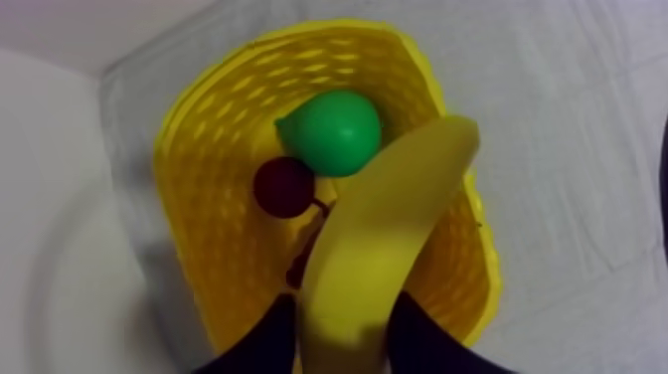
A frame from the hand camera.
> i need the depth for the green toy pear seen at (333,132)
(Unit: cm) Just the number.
27.5
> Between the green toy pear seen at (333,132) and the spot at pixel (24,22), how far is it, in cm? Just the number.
31.7
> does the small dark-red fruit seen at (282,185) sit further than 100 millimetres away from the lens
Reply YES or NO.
YES.
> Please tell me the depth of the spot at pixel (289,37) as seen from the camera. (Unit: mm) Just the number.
240
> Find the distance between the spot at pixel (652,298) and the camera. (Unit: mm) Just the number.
278
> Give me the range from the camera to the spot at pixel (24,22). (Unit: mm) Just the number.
249
